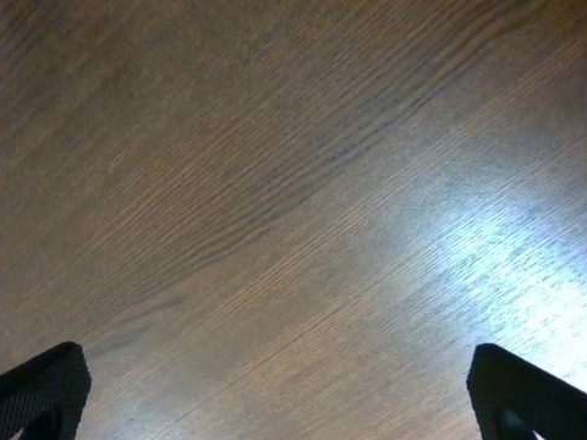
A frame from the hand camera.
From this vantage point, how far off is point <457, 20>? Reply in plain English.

It's 223 mm away.

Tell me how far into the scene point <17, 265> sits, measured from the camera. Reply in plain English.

254 mm from the camera.

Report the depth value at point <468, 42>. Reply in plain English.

227 mm, roughly.

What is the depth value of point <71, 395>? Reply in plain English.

Looks like 86 mm.

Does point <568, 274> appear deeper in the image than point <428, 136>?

yes

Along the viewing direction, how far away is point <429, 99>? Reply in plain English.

Roughly 236 mm.

